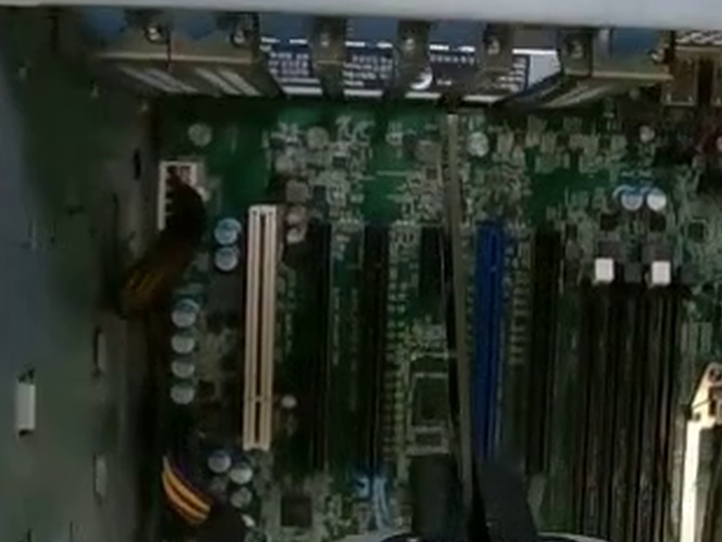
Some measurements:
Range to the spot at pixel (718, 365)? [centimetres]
~34.5 centimetres
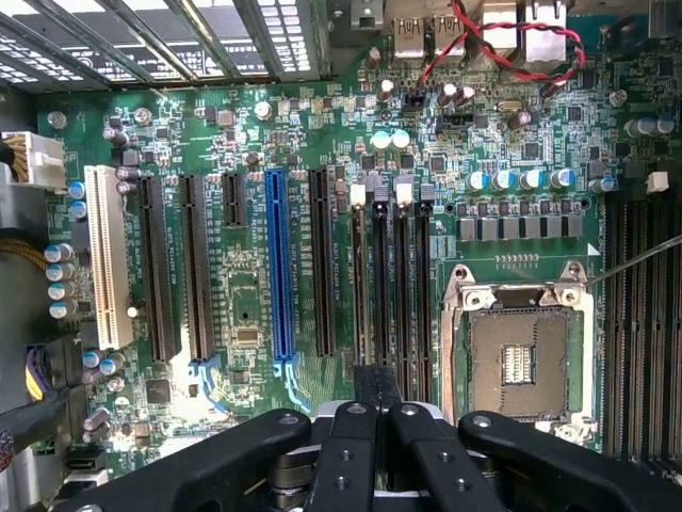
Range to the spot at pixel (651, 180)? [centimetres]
~18.8 centimetres
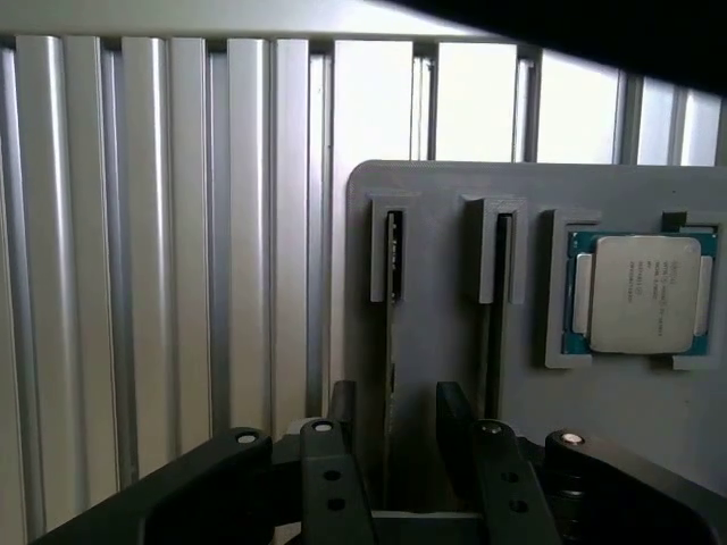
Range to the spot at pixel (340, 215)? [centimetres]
~17.5 centimetres
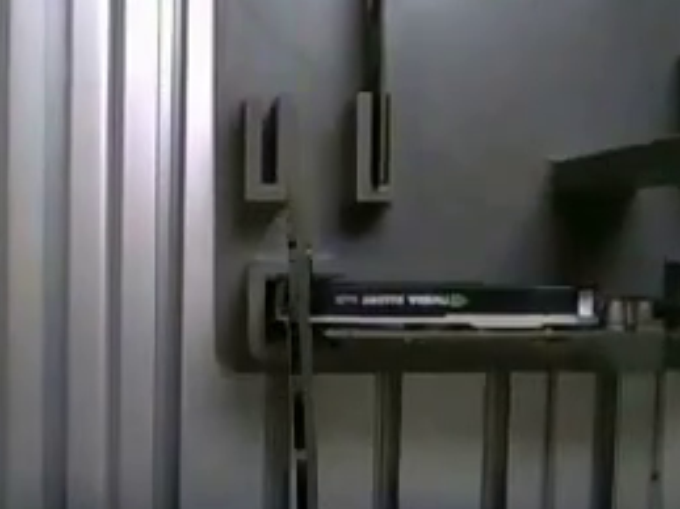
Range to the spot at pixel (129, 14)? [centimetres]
~35.8 centimetres
